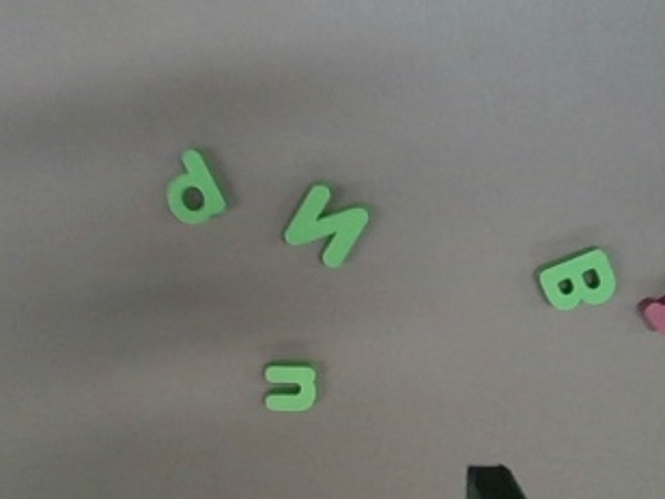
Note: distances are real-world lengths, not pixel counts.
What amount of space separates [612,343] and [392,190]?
0.415 ft

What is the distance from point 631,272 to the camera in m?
0.40

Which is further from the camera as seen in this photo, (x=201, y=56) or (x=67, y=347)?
(x=67, y=347)

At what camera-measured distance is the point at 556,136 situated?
1.240 ft

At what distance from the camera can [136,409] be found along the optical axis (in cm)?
42.0

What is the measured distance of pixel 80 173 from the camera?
1.268ft

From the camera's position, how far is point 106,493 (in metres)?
0.43

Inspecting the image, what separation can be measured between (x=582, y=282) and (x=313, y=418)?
0.14 meters

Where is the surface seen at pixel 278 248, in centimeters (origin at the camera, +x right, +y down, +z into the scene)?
(-2.6, -0.1, 39.5)

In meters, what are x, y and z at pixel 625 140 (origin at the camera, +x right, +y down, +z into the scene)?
(0.130, -0.049, 0.378)

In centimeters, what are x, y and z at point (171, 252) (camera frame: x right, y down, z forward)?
(-7.8, 0.1, 39.7)

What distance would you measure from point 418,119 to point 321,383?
0.14 meters

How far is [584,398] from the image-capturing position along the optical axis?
1.353ft

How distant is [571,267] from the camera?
38.8 centimetres

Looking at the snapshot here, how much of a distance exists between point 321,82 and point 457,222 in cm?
9.0

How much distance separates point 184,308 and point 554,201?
0.594ft

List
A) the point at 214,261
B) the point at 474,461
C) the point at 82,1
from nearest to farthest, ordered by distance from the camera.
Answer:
the point at 82,1 → the point at 214,261 → the point at 474,461

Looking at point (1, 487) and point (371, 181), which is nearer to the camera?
point (371, 181)

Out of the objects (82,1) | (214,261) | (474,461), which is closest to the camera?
(82,1)

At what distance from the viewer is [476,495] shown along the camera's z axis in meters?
0.15

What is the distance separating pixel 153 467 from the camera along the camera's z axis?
42.8 cm
